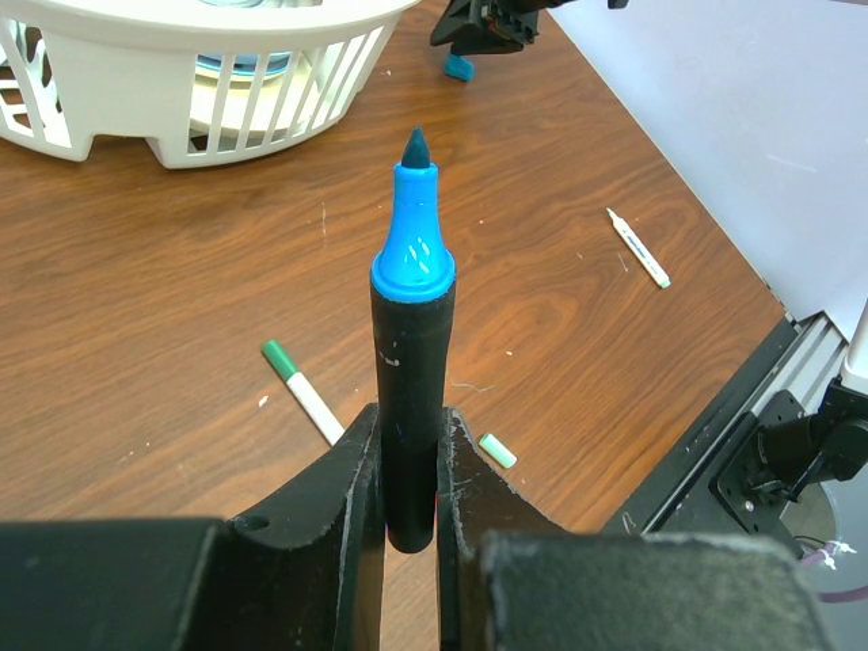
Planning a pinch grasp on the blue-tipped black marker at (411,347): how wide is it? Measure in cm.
1.4 cm
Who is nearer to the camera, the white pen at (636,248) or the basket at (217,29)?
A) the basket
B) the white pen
A) the basket
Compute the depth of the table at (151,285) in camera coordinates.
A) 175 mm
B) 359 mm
B) 359 mm
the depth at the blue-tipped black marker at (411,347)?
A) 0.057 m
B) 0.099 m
B) 0.099 m
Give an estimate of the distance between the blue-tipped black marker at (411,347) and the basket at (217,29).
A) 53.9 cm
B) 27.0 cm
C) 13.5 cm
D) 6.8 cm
B) 27.0 cm
